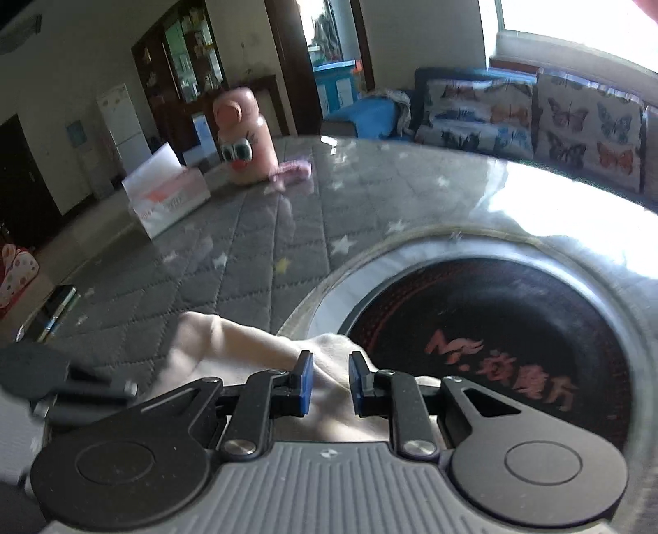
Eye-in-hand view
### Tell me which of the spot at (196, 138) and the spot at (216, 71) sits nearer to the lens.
spot at (216, 71)

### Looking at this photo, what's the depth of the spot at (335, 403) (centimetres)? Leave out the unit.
14.4

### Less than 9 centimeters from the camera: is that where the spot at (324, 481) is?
yes

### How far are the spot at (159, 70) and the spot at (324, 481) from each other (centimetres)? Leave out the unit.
517.1

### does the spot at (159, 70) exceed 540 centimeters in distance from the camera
no

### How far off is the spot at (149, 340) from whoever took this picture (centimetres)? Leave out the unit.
25.1

